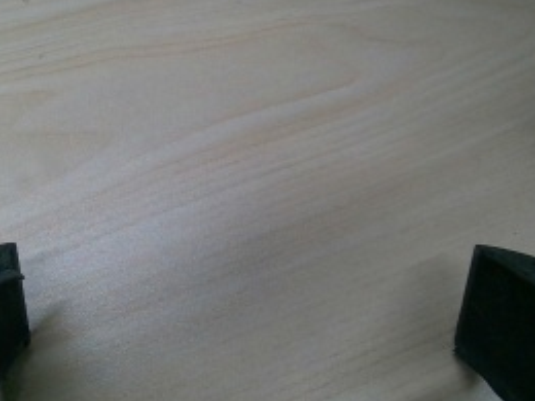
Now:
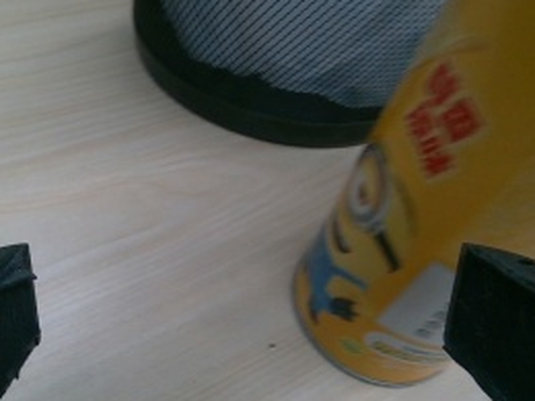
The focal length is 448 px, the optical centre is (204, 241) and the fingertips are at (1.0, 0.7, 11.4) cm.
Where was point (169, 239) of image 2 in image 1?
[376, 102]
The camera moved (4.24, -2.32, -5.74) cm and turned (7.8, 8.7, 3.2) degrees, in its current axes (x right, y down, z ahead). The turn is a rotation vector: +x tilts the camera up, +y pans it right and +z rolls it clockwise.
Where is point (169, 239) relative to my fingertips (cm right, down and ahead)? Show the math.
Same point in image 1: (376, 102)
Lens distortion: small
Corrected for the turn = (376, 102) rotated by (-7.8, -8.7, -3.2) degrees = (292, 164)
Shift in x = 292 - 169 = 123 px
Pixels from centre = 292 - 204 = 88 px
Depth = (focal length * move right - pixels from centre * move ahead) / shift = (448 * 4.24 - 88 * (-5.74)) / 123 = (1899.52 - (-505.12)) / 123 = 2404.64 / 123 = 19.5 cm
Right of the camera = (x - centre x) * depth / focal length = (169 - 204) * 19.5 / 448 = -1.5 cm
Down from the camera = (y - centre y) * depth / focal length = (239 - 241) * 19.5 / 448 = -0.1 cm
Offset = (right, down, depth) - fingertips = (-1.5, -0.1, 19.5) - (1.0, 0.7, 11.4) = (-2.5, -0.8, 8.1) cm
Between the fingers? no
